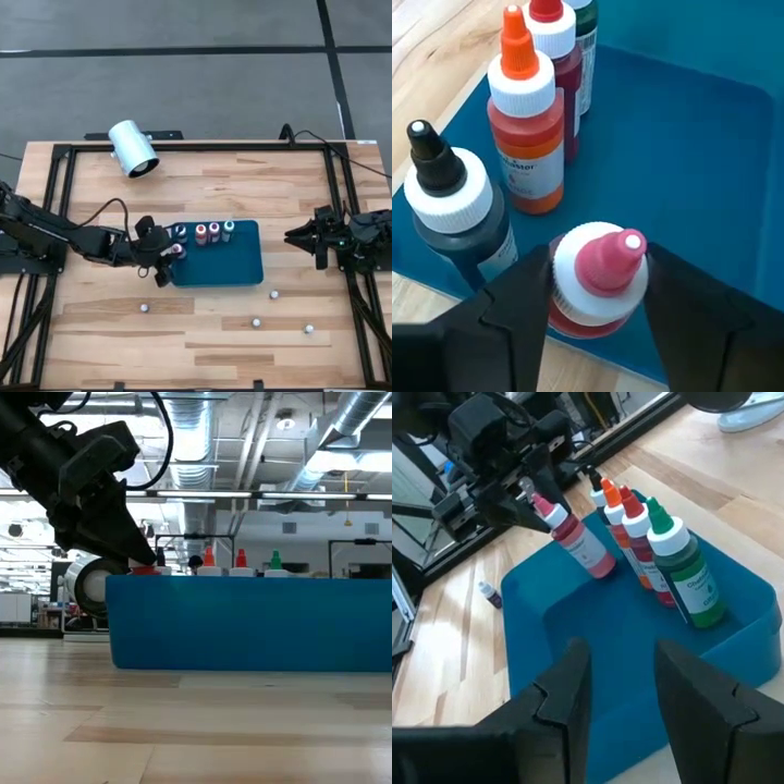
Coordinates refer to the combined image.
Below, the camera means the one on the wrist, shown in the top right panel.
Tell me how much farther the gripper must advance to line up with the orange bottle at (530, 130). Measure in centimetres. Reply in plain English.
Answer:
The gripper's remaining advance to be level with the orange bottle at (530, 130) is 5.6 cm.
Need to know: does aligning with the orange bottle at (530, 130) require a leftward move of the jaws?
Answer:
Yes
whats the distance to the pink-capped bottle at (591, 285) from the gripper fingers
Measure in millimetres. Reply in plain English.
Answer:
Right now, the pink-capped bottle at (591, 285) is 19 mm from the gripper tips.
